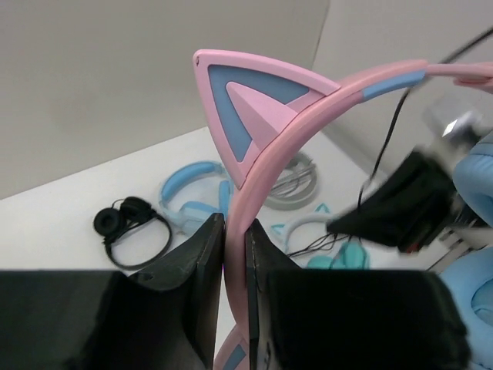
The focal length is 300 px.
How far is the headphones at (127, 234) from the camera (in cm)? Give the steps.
True size ≈ 14.2 cm
Endpoints: (104, 246), (163, 217)
Size in the image = √((163 - 104)² + (246 - 217)²) = 66 px
Depth = focal length × true size / size in the image = 300 × 14.2 / 66 = 64.5 cm
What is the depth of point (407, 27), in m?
0.710
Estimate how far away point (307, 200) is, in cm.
80.1
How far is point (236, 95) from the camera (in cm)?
10.8
